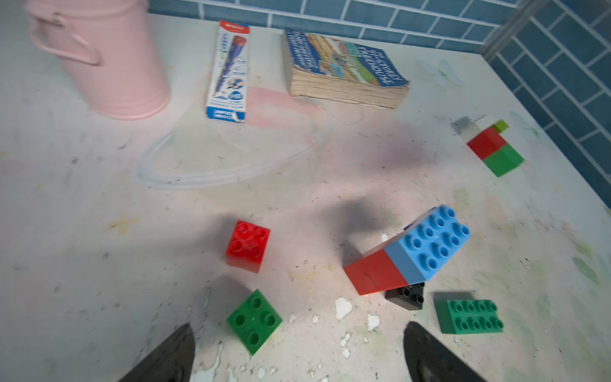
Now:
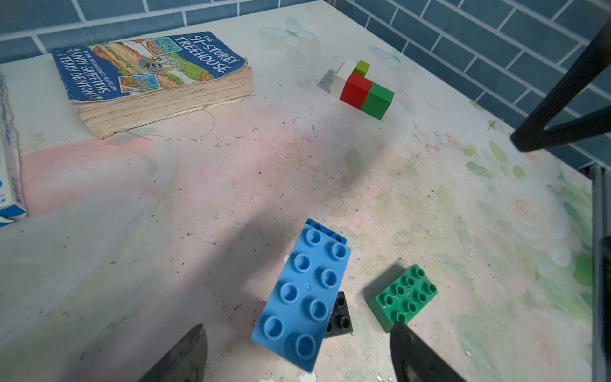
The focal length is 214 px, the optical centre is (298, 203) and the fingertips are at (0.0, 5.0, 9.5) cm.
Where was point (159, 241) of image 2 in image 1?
[306, 176]
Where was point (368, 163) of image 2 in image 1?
[473, 206]
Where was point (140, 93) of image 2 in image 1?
[332, 76]
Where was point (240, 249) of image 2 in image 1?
[354, 210]
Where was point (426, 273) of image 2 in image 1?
[497, 312]
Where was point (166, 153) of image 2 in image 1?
[326, 123]
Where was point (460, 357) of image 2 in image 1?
out of view
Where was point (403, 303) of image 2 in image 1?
[469, 319]
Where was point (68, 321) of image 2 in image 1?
[249, 192]
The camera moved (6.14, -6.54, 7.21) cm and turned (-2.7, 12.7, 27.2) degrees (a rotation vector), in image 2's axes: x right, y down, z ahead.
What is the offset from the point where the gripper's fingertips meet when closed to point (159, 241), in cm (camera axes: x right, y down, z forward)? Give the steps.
In image 1: (306, 176)
Lens distortion: small
Without the rotation = (306, 176) rotated by (2.7, -12.7, -27.2) degrees = (244, 176)
Shift in x = 244 - 159 = 85 px
Pixels from centre = 244 - 298 = -54 px
Depth = (focal length * move right - pixels from centre * move ahead) / shift = (214 * 6.14 - (-54) * 7.21) / 85 = (1313.96 - (-389.34)) / 85 = 1703.3 / 85 = 20.0 cm
Right of the camera ~ -12.9 cm
Down from the camera ~ 3.2 cm
Offset = (right, down, depth) - fingertips = (-12.9, 3.2, 20.0) - (0.0, 5.0, 9.5) = (-12.9, -1.8, 10.5) cm
Is that point where the fingertips would close? no
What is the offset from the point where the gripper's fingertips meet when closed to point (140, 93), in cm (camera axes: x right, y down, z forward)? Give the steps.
In image 1: (332, 76)
Lens distortion: small
Without the rotation = (332, 76) rotated by (2.7, -12.7, -27.2) degrees = (219, 69)
Shift in x = 219 - 140 = 79 px
Pixels from centre = 219 - 298 = -79 px
Depth = (focal length * move right - pixels from centre * move ahead) / shift = (214 * 6.14 - (-79) * 7.21) / 79 = (1313.96 - (-569.59)) / 79 = 1883.55 / 79 = 23.8 cm
Right of the camera ~ -17.5 cm
Down from the camera ~ -11.6 cm
Offset = (right, down, depth) - fingertips = (-17.5, -11.6, 23.8) - (0.0, 5.0, 9.5) = (-17.5, -16.6, 14.3) cm
Is that point where the fingertips would close? no
